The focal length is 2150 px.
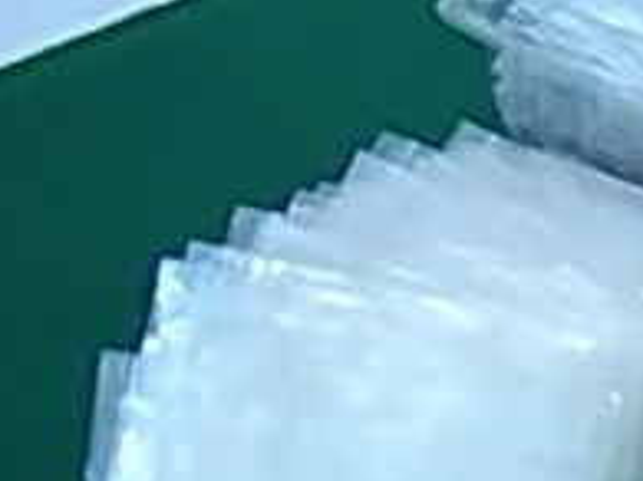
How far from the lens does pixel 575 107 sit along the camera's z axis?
782mm

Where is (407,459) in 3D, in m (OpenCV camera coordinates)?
(0.022, 0.056, 0.555)

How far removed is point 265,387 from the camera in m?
0.573

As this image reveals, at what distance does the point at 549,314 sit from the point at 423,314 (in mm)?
36

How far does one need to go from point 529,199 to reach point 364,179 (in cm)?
5.7

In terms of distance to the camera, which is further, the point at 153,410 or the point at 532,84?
the point at 532,84

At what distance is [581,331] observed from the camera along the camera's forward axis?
0.591 meters

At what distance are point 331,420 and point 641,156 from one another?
0.806 ft

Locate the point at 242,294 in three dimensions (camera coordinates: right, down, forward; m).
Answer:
(-0.022, 0.015, 0.601)

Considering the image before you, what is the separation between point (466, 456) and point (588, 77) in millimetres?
257

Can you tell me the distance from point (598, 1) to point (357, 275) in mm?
228

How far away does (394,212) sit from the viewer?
652 millimetres

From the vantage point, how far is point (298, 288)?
1.978 ft

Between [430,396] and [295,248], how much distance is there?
0.083m

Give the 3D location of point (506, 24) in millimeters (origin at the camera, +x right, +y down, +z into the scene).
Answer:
(68, -80, 791)

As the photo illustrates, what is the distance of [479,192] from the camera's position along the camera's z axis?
68.2 cm

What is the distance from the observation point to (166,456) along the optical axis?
556mm

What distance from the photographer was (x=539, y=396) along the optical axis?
0.565m

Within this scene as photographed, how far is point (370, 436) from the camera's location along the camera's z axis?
1.835 ft
